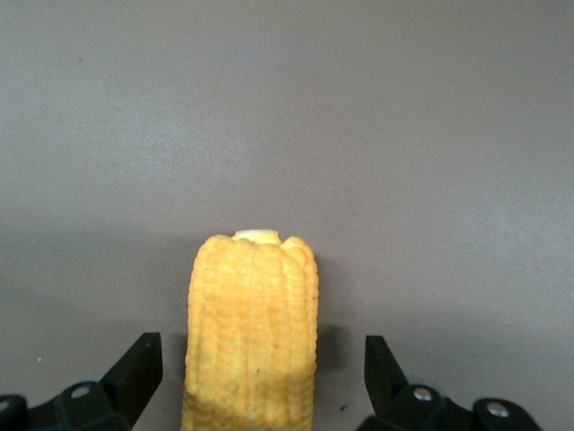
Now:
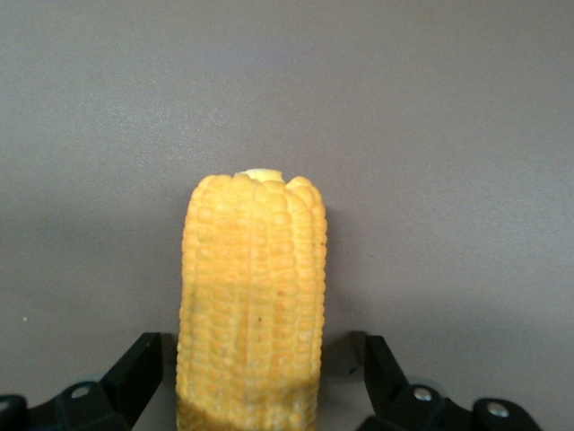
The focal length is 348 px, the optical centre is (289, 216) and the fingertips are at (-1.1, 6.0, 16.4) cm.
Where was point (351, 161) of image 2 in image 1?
[341, 213]
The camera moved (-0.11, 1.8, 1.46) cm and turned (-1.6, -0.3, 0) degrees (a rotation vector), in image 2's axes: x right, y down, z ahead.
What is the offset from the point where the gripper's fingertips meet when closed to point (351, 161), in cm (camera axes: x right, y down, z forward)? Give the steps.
Same point in image 1: (341, 213)
Lens distortion: small
Without the rotation = (341, 213) rotated by (1.6, 0.3, 0) degrees = (343, 203)
Parallax in y = 203 - 161 = 42 px
Pixels from centre = 203 - 216 = -13 px
Depth = (focal length × move down - pixels from centre × move ahead) / parallax = (348 × 1.8 - (-13) × 1.46) / 42 = (626.4 - (-18.98)) / 42 = 645.38 / 42 = 15.4 cm
Right of the camera = (x - centre x) × depth / focal length = (351 - 289) × 15.4 / 348 = 2.7 cm
Down from the camera = (y - centre y) × depth / focal length = (161 - 216) × 15.4 / 348 = -2.4 cm
Offset = (right, down, depth) - fingertips = (2.7, -2.4, 15.4) - (-1.1, 6.0, 16.4) = (3.8, -8.4, -1.0) cm
Between the fingers? no
